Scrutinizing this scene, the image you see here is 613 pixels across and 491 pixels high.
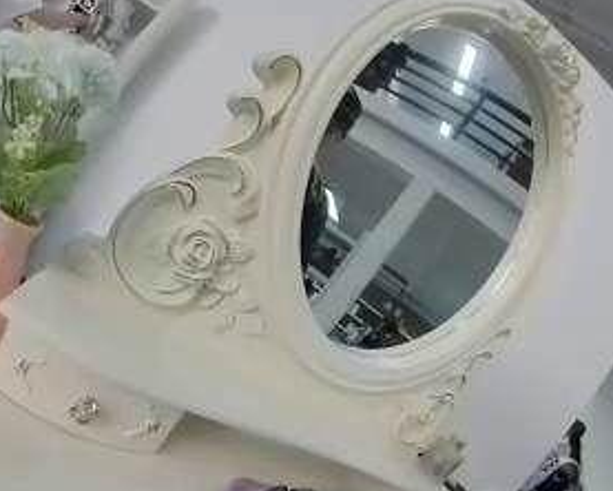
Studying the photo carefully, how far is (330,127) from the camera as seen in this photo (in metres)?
0.389

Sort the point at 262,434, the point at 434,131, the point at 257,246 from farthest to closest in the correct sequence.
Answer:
the point at 434,131
the point at 257,246
the point at 262,434

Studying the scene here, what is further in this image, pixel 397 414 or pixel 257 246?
pixel 397 414

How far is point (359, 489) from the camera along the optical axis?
1.517 feet

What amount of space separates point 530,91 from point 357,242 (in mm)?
2760

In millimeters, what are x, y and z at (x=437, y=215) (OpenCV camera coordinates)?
(1259, -316, 3218)

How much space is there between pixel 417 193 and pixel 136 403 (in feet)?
10.896

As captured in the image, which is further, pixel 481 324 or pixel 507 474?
pixel 507 474

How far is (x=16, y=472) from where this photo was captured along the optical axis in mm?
149

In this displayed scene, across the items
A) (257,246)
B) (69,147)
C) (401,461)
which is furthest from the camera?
(401,461)

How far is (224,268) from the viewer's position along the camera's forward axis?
373 millimetres

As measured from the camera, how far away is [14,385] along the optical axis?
19.9 cm

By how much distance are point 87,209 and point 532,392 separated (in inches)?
72.71

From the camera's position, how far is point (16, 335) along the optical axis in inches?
7.90

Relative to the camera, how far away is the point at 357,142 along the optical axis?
11.228ft

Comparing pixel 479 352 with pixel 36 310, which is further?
pixel 479 352

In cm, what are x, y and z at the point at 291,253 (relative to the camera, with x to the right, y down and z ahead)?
(-1.8, 0.8, 38.8)

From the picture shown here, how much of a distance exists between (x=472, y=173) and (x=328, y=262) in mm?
1635

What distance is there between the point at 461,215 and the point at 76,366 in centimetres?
344.1

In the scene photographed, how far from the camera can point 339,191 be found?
11.161 ft

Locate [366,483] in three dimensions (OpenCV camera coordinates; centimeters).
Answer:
(11.0, 39.5, 46.7)

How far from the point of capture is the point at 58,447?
0.643ft

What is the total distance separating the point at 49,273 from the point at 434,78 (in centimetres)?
413.6
